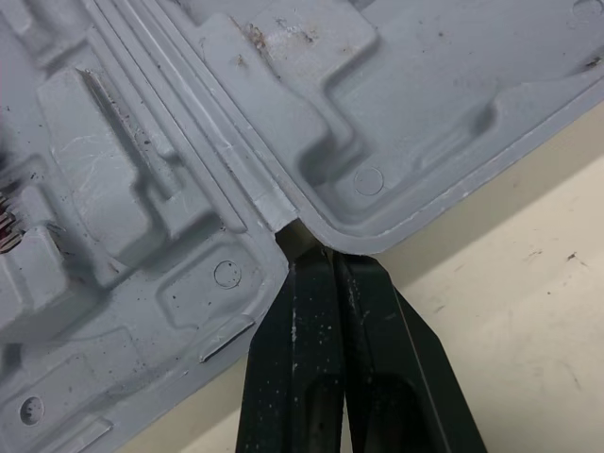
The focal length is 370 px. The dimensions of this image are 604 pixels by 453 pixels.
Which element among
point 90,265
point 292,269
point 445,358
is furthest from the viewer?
point 90,265

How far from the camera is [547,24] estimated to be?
3.87 inches

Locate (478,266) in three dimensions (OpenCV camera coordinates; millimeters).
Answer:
(48, 10, 99)

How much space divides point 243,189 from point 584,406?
0.328 ft

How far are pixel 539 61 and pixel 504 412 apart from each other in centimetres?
9.3

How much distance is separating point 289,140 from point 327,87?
2.3cm

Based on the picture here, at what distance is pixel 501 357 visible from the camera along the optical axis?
9.4cm

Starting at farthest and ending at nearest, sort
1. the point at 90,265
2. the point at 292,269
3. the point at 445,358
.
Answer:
the point at 90,265, the point at 292,269, the point at 445,358

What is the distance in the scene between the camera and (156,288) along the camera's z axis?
103mm

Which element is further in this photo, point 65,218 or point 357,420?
point 65,218

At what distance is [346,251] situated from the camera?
3.25 inches

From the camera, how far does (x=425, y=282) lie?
100mm

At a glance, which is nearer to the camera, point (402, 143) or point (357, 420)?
point (357, 420)

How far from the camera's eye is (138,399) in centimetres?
8.6

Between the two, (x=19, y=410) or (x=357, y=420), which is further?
(x=19, y=410)

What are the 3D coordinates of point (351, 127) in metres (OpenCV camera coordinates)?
(0.014, -0.028, 0.102)

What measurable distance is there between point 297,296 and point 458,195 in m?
0.042

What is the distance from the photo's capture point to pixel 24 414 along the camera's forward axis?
10.2cm

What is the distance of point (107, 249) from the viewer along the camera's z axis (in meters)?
0.097

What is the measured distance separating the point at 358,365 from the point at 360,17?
96 mm

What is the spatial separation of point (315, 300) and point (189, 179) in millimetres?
52

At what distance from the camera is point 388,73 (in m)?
0.104

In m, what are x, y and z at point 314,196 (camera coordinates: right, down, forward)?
(0.003, -0.008, 0.090)
